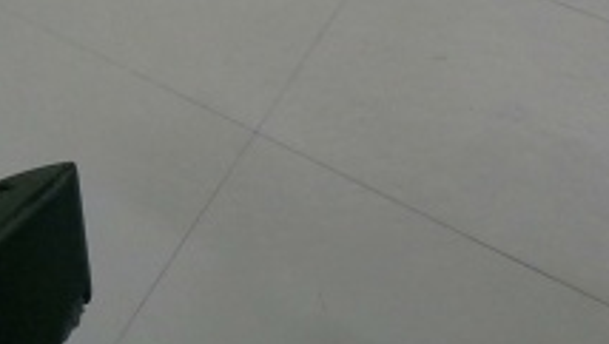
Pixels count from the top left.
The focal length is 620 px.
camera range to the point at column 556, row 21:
21.0 cm
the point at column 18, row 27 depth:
23.7 cm
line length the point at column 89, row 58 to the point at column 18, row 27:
3.5 cm
